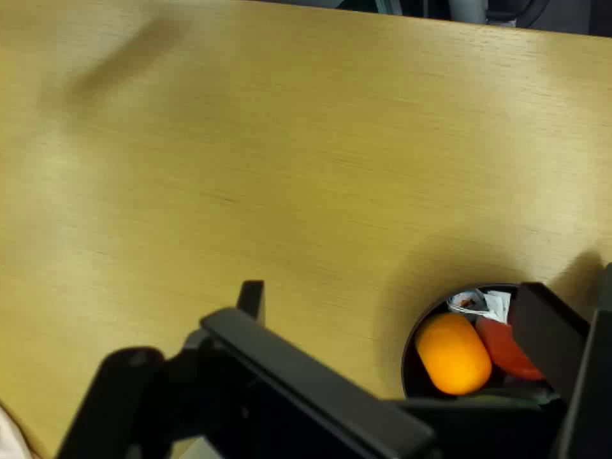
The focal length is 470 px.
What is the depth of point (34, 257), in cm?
56.6
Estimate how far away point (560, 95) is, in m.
0.430
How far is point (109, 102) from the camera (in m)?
0.511
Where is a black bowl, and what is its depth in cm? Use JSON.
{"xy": [419, 387], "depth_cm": 49.4}
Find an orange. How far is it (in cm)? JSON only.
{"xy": [456, 359], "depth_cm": 41.6}
